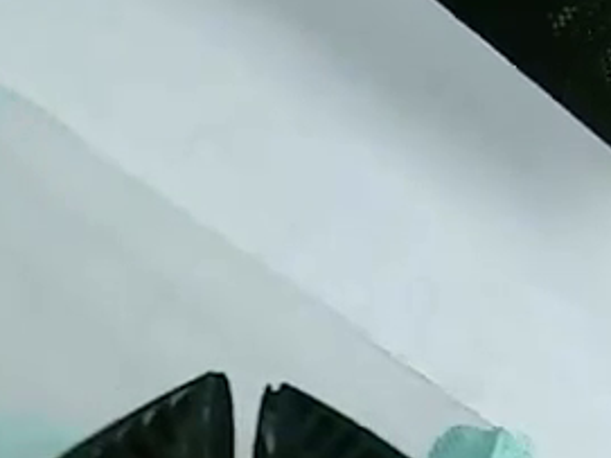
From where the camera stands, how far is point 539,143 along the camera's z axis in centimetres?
42.4

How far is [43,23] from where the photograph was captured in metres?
0.311

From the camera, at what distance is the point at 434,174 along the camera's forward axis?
36.9 cm

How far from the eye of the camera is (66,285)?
24.9 centimetres

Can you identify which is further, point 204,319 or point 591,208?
point 591,208

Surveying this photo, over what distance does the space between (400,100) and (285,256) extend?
0.115 m

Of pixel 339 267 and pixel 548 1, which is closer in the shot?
pixel 339 267

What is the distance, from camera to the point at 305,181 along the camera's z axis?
32.7 centimetres

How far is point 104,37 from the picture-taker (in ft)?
1.057

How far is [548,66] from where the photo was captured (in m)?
0.559

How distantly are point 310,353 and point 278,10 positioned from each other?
0.521ft

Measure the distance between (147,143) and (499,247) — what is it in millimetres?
135

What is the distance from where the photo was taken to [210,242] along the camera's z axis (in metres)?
0.286

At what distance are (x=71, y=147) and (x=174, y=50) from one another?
0.070m

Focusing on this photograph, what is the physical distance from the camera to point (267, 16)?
37.9 centimetres

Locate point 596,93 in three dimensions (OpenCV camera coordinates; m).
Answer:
(0.156, -0.073, 0.552)

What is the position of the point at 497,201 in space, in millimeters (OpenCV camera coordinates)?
(71, -10, 379)

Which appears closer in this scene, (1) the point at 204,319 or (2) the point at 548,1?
(1) the point at 204,319

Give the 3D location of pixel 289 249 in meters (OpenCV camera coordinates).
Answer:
(-0.005, 0.006, 0.303)

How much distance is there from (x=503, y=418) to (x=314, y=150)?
0.107 metres

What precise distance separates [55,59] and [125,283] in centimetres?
8.2
